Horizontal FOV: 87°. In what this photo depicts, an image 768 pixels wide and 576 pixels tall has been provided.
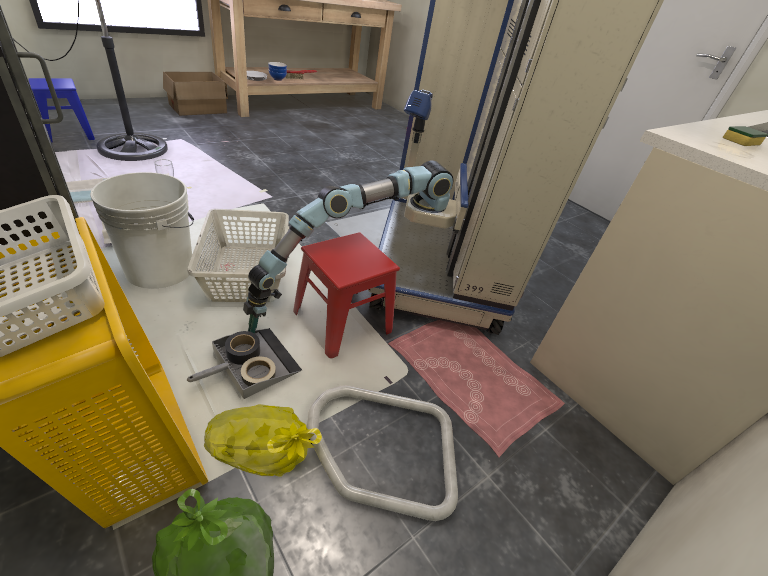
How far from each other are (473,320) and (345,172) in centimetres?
158.0

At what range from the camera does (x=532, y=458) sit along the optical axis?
1289 millimetres

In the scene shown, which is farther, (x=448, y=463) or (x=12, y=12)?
(x=12, y=12)

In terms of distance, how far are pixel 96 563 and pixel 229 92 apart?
12.190 ft

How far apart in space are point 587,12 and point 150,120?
300.1cm

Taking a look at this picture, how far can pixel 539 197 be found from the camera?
4.240 ft

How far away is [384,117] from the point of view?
12.635 ft

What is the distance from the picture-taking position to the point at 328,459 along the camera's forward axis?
1149 millimetres

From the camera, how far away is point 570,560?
1.07 meters

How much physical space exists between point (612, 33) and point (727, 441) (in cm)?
114.4

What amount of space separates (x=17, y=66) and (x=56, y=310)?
1.503 ft

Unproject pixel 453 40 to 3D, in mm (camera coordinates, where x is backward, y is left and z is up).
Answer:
(-1694, -293, 1042)

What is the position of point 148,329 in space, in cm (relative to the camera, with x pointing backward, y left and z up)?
(-145.8, 85.3, -15.0)

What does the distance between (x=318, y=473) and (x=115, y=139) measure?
2.56 m

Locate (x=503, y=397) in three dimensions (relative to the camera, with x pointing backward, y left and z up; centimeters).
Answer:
(-146.0, -43.3, -39.7)

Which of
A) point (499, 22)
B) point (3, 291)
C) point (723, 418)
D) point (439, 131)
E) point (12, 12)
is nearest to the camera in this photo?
point (3, 291)

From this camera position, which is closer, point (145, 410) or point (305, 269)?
point (145, 410)

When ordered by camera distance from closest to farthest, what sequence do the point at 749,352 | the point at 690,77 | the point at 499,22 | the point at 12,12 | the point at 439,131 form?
the point at 749,352
the point at 499,22
the point at 439,131
the point at 690,77
the point at 12,12

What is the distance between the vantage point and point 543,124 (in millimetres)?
1159

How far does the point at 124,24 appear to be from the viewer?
9.694ft

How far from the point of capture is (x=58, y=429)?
2.338 feet

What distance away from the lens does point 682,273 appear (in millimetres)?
1100

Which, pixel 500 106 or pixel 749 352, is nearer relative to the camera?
pixel 749 352
